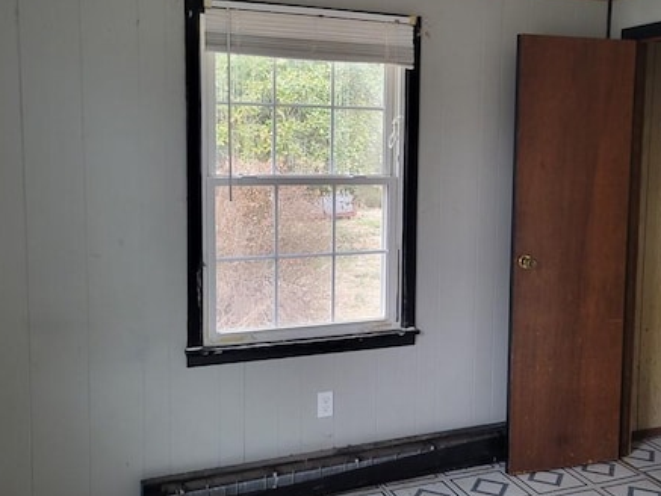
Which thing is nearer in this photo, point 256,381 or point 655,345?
point 256,381

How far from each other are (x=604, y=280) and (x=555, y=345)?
0.39 metres

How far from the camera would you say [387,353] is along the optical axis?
3336 millimetres

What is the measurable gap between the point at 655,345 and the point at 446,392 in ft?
4.07

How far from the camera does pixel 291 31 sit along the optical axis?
295 cm

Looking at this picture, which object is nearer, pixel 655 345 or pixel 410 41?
pixel 410 41

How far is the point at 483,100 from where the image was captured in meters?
3.34

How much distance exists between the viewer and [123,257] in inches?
113

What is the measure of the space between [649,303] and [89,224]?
109 inches

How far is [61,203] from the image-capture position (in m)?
2.78

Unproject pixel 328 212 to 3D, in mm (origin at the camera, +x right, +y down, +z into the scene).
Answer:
(-5, -154, 3184)

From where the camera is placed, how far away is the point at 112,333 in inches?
114

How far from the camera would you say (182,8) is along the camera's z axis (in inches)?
111

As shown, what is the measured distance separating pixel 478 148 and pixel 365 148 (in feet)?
1.85

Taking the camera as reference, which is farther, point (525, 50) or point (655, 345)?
point (655, 345)

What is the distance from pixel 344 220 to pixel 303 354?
604 mm

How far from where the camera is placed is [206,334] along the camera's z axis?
305cm

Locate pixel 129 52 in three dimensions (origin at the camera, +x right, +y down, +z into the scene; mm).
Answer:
(-751, -735, 2791)

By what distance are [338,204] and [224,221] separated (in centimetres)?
50

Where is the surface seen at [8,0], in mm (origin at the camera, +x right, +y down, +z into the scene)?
(-1125, -867, 2632)

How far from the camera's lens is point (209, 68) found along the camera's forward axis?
2916 millimetres
